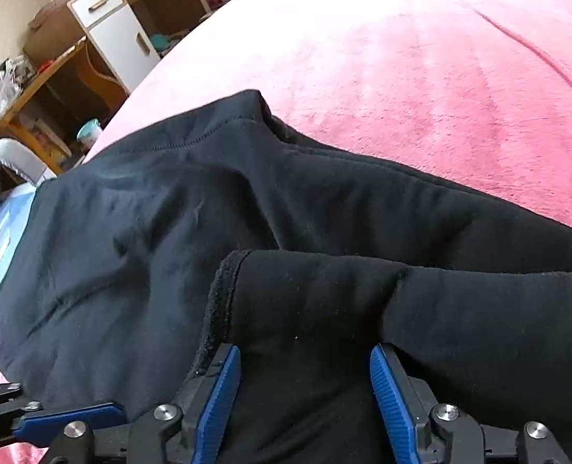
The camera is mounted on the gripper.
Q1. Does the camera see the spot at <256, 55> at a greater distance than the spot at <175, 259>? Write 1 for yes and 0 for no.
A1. 1

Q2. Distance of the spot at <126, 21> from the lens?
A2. 109.9 cm

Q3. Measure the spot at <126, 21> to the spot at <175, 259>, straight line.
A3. 153.8 cm

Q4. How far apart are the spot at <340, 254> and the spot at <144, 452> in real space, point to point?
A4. 9.8 cm

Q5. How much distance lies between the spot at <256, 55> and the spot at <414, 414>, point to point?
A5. 31.4 cm

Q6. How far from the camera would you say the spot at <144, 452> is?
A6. 5.2 cm

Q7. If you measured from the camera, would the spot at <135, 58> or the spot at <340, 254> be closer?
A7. the spot at <340, 254>

